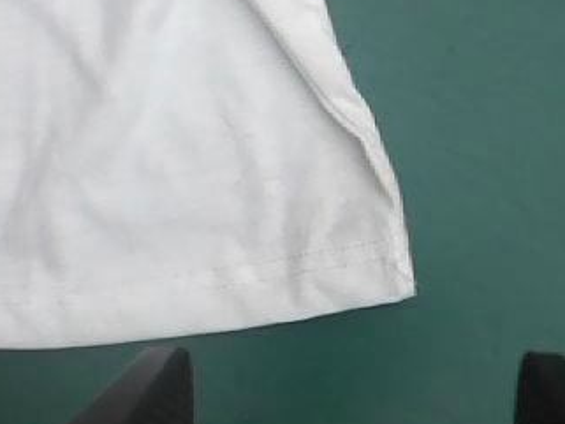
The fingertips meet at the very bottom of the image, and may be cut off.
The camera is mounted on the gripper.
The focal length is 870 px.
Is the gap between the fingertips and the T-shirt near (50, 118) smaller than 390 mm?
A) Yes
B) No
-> A
